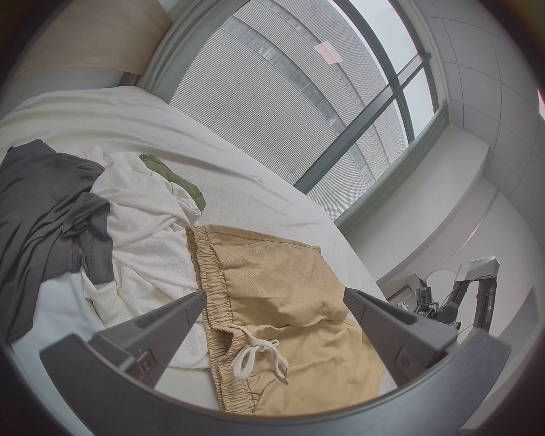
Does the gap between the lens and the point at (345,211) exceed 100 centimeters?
Yes.
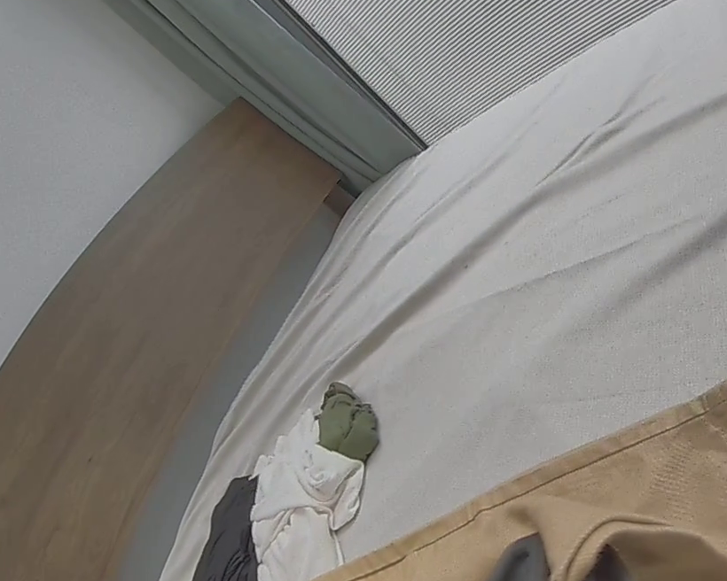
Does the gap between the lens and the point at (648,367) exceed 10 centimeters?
Yes.
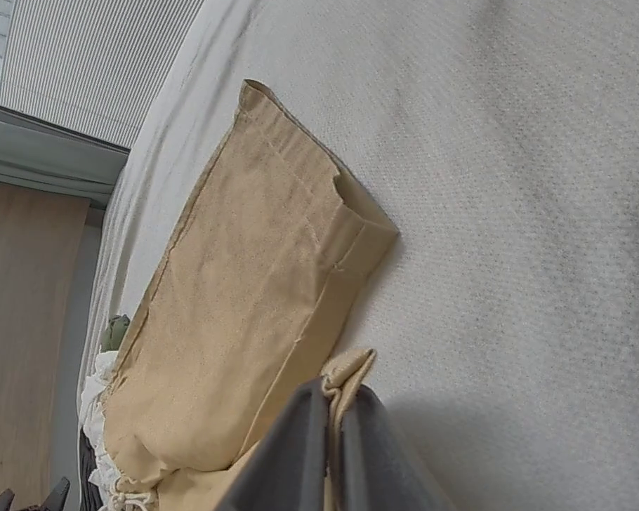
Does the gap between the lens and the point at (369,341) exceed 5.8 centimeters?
Yes.
